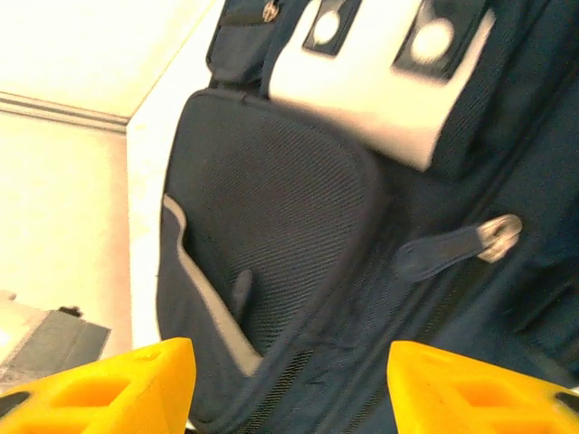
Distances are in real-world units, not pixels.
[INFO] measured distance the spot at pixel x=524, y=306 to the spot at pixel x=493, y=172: 5.4 cm
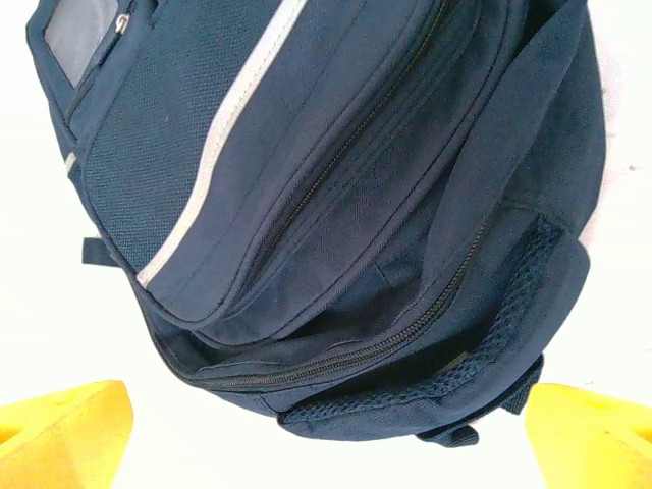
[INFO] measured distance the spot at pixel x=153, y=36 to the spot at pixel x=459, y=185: 19.1 cm
